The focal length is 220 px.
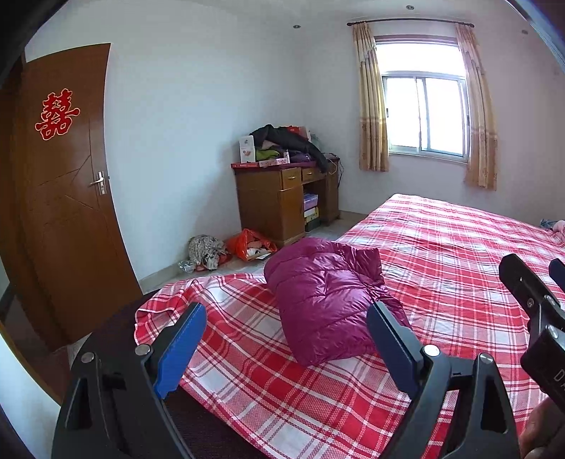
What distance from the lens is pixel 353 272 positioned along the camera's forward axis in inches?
18.64

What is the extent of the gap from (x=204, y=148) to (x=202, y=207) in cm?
51.7

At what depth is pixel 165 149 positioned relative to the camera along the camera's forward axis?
146.2cm

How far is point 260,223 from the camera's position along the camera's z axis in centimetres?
203.3

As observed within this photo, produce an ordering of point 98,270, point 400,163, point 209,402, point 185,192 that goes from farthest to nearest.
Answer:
point 400,163 > point 185,192 > point 98,270 > point 209,402

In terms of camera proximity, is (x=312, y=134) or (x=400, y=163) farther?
(x=312, y=134)

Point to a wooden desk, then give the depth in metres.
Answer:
(284, 200), 1.841 metres

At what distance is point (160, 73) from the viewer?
4.002 ft

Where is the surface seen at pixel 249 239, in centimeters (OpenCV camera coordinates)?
(-28.9, 8.7, 191.7)

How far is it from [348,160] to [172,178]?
6.145ft

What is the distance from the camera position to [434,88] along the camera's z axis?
1.563 metres

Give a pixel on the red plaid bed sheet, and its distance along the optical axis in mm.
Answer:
(444, 268), 529 mm

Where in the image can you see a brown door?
(66, 198)

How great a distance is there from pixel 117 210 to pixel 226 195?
1.017 metres

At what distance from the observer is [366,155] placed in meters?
2.158

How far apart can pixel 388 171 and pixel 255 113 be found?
1538 millimetres

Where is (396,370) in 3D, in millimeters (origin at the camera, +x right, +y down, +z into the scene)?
(51, 62, 73)

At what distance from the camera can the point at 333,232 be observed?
2.326 metres

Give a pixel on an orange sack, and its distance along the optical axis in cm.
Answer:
[249, 244], 188.6 cm

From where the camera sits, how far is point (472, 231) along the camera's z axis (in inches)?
28.87

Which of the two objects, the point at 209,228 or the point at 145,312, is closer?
the point at 145,312
